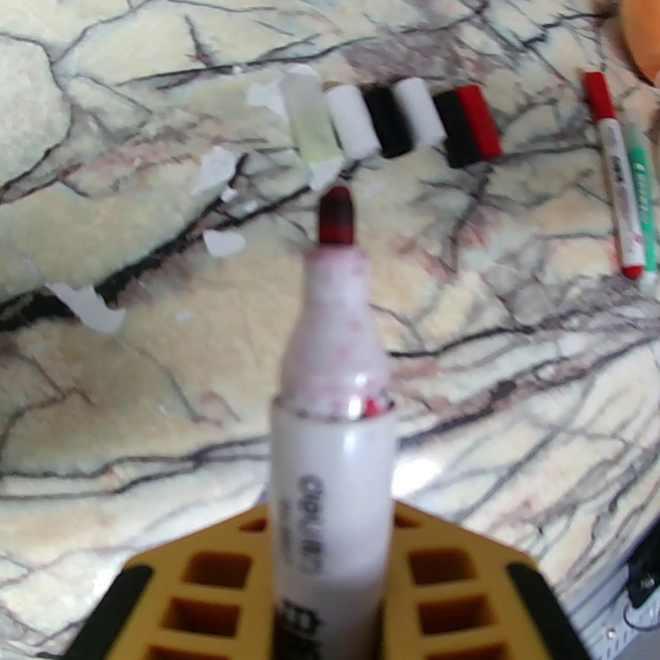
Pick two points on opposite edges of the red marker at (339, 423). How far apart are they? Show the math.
Real size ≈ 1.3 cm
Edges: (271, 421), (395, 425)
Size in the image = √((395 - 271)² + (425 - 421)²) = 124 px
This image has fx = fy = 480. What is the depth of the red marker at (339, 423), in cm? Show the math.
Distance from the camera = focal length × real size / size in the image = 480 × 1.3 / 124 = 5.0 cm
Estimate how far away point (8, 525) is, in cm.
13.4
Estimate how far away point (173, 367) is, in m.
0.168
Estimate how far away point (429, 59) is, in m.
0.231
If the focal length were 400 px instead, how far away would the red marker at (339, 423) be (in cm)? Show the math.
Distance from the camera = focal length × real size / size in the image = 400 × 1.3 / 124 = 4.2 cm
